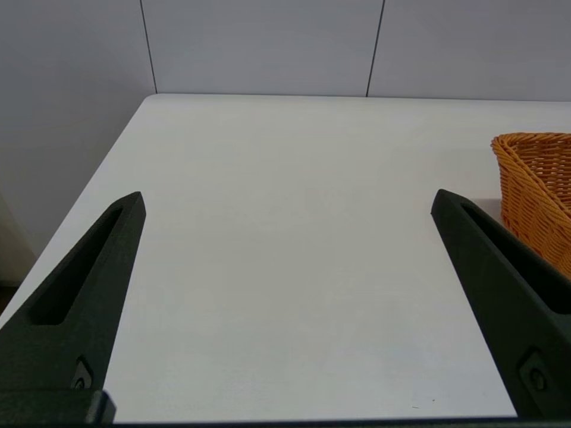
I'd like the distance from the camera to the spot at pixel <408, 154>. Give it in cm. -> approx. 57.7 cm
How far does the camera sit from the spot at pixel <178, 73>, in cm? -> approx. 68.5 cm
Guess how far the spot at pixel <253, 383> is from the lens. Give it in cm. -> approx. 29.1 cm
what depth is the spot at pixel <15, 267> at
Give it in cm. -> approx. 102.5 cm
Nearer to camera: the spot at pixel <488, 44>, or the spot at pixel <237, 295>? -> the spot at pixel <237, 295>
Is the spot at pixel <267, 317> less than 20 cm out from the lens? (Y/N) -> N
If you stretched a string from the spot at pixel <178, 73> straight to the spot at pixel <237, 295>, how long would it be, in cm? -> approx. 49.0 cm
